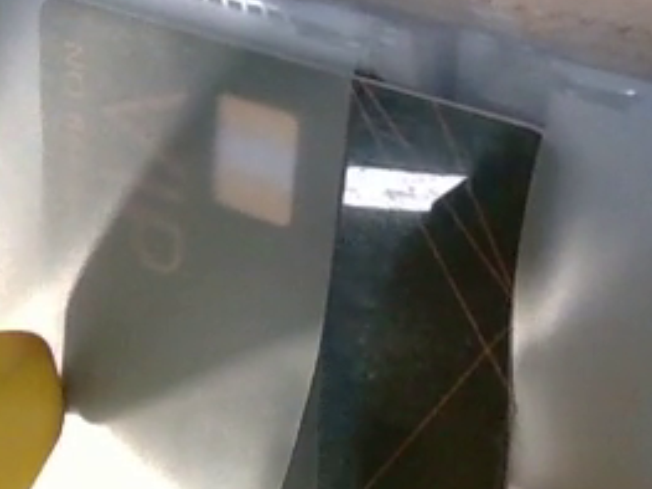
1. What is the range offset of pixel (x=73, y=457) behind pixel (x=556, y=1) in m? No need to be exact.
0.05m.
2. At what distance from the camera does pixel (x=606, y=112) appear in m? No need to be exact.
0.07m.
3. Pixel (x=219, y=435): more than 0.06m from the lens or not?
Yes.
